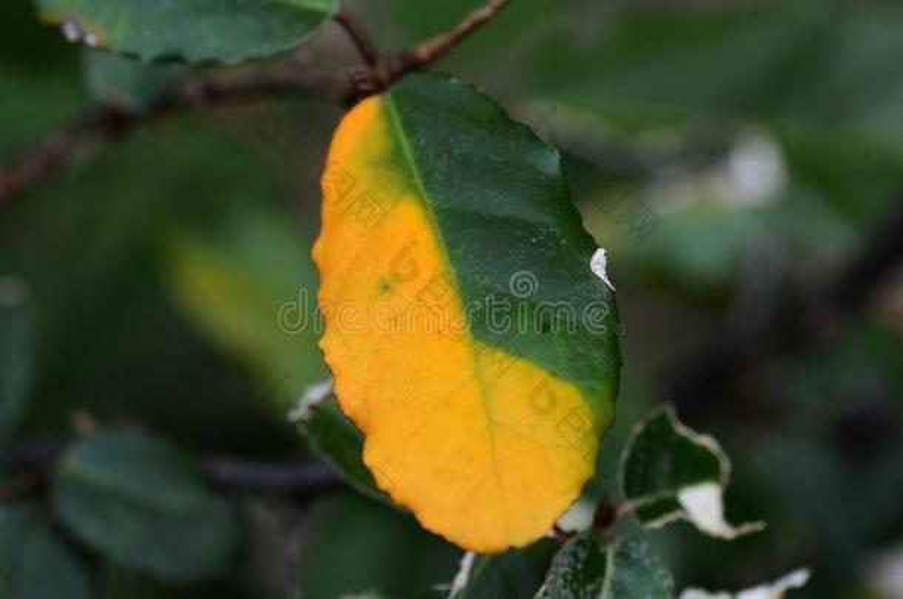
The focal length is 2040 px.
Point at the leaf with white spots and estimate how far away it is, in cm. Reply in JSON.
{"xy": [677, 476], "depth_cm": 23.7}
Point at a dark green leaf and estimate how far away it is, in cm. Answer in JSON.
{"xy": [144, 506], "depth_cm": 27.5}
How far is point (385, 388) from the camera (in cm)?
20.9
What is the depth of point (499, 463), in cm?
20.5
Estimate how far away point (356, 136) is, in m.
0.228
